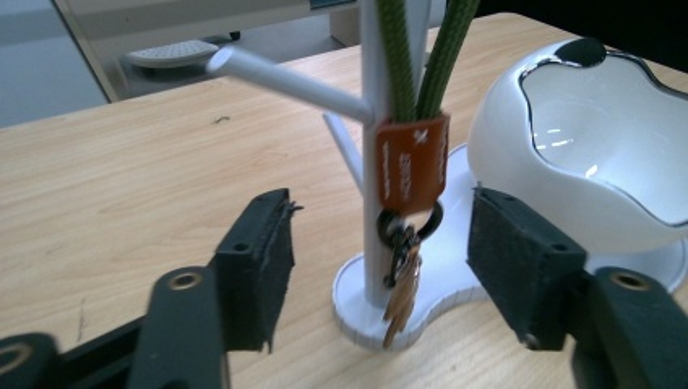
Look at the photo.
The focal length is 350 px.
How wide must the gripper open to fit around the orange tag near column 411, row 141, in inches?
I'd estimate 0.9 in.
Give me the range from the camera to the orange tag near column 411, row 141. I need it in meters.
That's 0.113 m.
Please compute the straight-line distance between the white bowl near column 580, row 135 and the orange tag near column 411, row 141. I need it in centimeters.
My estimate is 20.1 cm.
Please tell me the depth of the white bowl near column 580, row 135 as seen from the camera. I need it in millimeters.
That's 249 mm.
